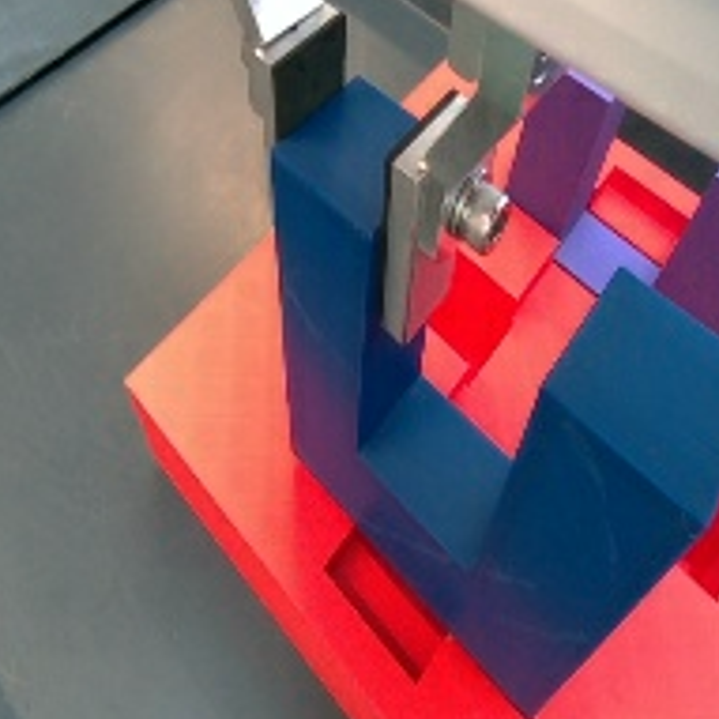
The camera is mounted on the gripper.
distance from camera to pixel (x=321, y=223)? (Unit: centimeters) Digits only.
13.5
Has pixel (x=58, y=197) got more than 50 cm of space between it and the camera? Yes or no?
no
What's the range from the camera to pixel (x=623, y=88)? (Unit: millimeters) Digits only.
70
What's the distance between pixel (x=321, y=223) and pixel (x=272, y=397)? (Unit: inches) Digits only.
3.9
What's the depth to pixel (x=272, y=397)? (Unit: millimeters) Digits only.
224
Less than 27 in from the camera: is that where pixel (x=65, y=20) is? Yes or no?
yes
